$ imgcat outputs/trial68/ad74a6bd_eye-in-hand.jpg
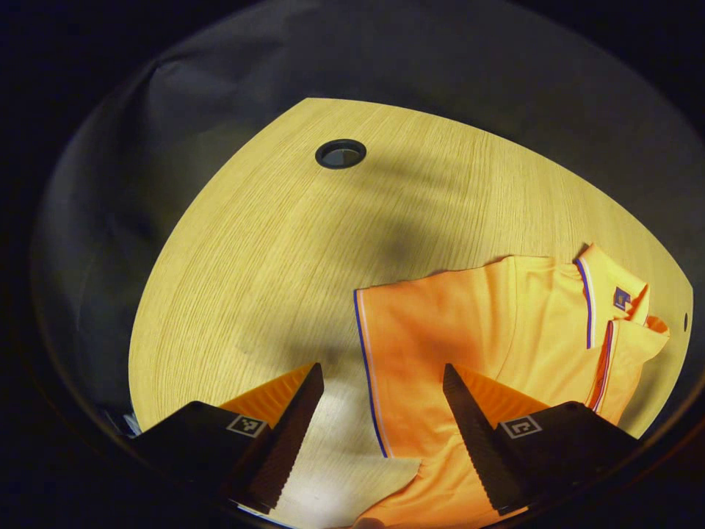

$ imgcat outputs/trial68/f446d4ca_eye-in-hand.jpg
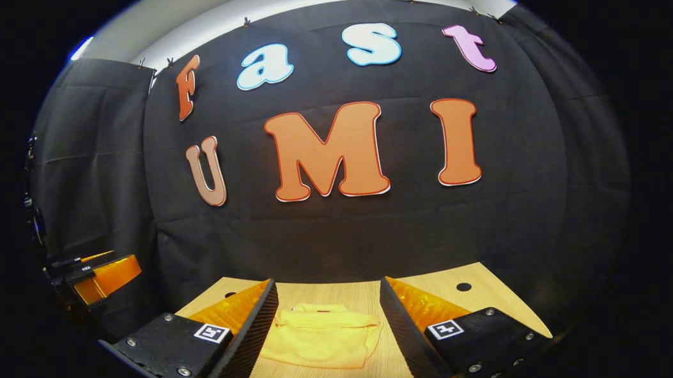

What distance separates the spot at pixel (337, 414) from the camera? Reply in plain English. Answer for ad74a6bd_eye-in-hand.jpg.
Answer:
Close to 15.2 cm.
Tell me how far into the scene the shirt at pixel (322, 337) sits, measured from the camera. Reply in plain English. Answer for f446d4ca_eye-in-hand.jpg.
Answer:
I'd estimate 40.1 cm.
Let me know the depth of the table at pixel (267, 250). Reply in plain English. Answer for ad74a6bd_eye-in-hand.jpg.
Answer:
20.5 cm, roughly.
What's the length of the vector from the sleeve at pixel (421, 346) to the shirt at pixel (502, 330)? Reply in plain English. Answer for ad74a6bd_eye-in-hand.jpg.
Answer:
7.3 cm or so.
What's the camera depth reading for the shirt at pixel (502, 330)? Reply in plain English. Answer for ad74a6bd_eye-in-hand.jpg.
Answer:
I'd say 16.0 cm.
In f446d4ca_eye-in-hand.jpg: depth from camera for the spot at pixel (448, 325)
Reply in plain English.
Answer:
Somewhere near 6.8 cm.
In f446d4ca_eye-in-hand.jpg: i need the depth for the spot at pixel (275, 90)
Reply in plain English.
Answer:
It's about 60.9 cm away.
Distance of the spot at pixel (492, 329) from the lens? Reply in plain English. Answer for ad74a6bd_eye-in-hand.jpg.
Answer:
I'd estimate 16.1 cm.
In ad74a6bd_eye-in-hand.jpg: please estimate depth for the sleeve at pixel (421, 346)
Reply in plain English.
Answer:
Around 16.4 cm.
